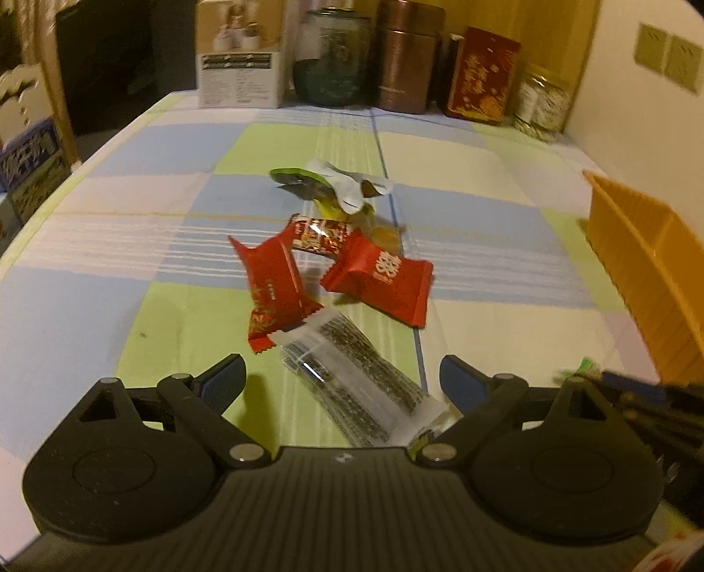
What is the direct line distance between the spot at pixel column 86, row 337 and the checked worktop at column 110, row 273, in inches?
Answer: Around 2.2 inches.
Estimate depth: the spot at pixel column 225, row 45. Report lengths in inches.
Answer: 14.5 inches or so.
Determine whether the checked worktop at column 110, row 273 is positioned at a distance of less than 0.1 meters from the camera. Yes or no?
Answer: No.
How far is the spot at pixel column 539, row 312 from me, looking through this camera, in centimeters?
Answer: 21.1 centimeters or so.
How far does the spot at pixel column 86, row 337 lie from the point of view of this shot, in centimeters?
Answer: Roughly 16.1 centimeters from the viewpoint.
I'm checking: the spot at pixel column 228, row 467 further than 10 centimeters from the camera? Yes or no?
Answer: No.
